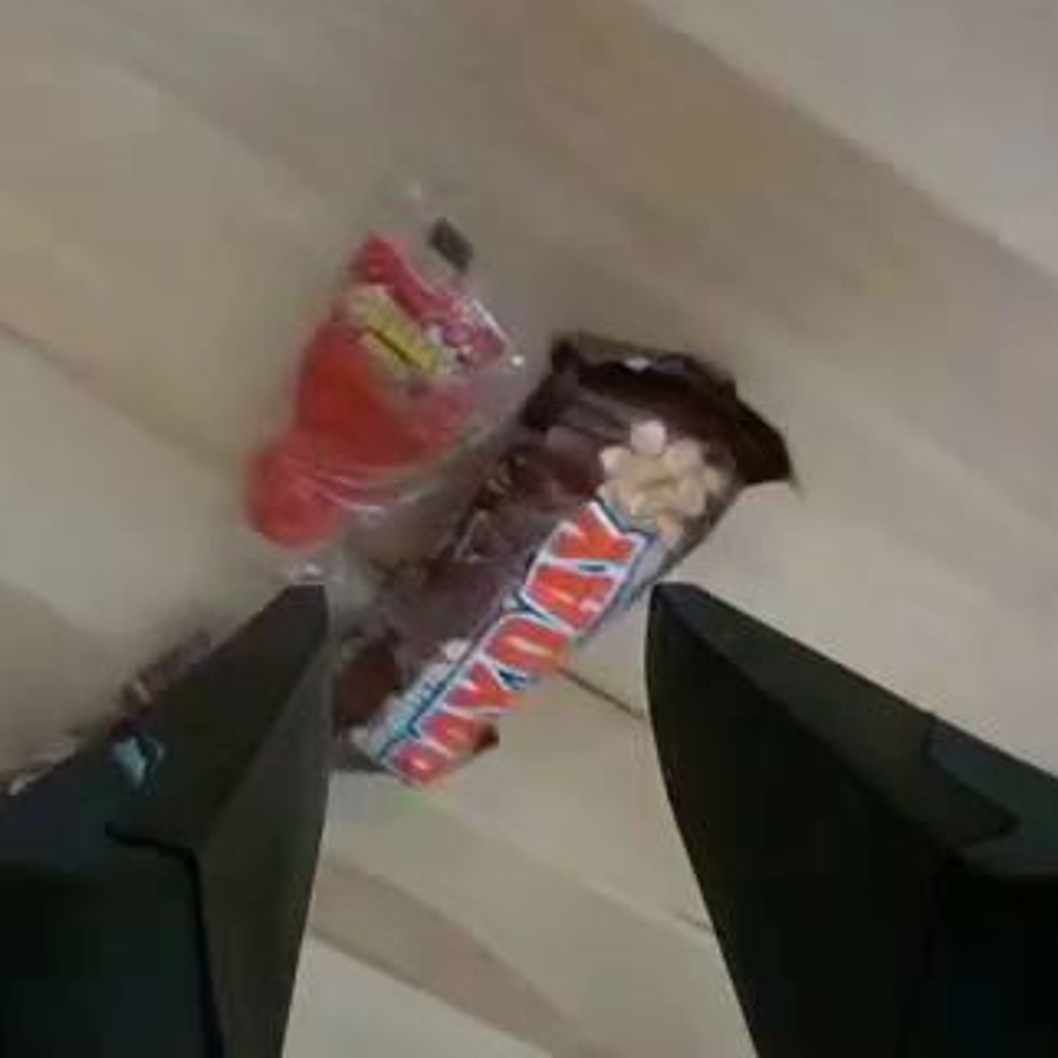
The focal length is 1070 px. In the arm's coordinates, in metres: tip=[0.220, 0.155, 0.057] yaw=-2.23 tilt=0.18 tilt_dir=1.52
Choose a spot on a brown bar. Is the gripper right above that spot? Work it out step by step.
Brown bar: at (527, 606)
Where the gripper would land: (537, 464)
Error right in the picture ~ -0.001 m
Error up in the picture ~ -0.020 m
Picture right, in the arm's axes = (cos(yaw), sin(yaw)) = (cos(-2.23), sin(-2.23)) = (-0.612, -0.790)
Picture up, in the arm's axes = (-sin(yaw), cos(yaw)) = (0.790, -0.612)
Move = error right * picture right + error up * picture up = -0.001 * (-0.612, -0.790) + (-0.020) * (0.790, -0.612) = (-0.015, 0.013) m
Goal = tip + move = (0.220, 0.155) + (-0.015, 0.013) = (0.205, 0.168) m
Length of the move = sqrt((-0.015)**2 + 0.013**2) = 0.01985 m
Lined up (within 0.02 m)? 0.01985 < 0.02, so yes
